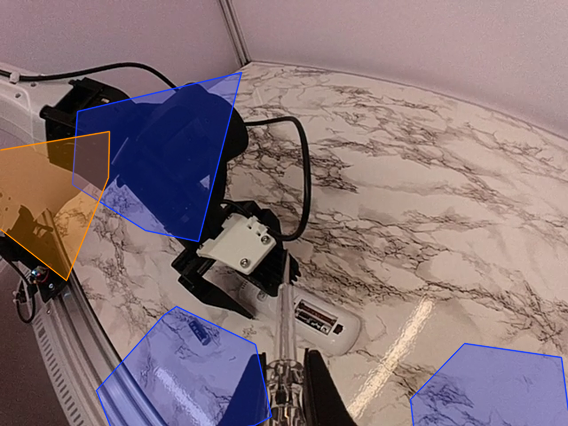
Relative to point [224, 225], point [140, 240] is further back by eighteen centimetres.
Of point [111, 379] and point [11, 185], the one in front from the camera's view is point [111, 379].
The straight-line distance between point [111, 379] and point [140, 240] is twenty-three centimetres.
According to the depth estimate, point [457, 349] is twenty-five centimetres from the camera.
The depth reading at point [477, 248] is thirty-one centimetres.
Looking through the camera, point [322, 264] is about thirty-six centimetres away.
